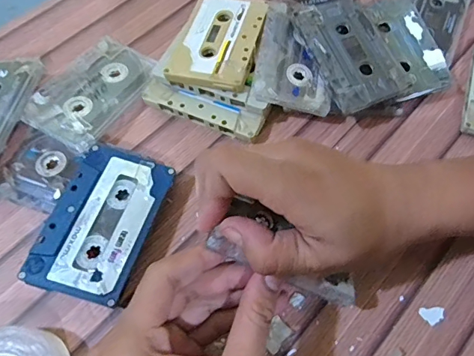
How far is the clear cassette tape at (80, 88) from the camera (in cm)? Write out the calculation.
Opposite edges: (129, 47), (48, 136)
True span ≈ 9.8 cm
Span in pixels = √((129 - 48)² + (136 - 47)²) = 120 px
Focal length ≈ 430 px
Distance = focal length × true span / span in pixels = 430 × 9.8 / 120 = 35.1 cm
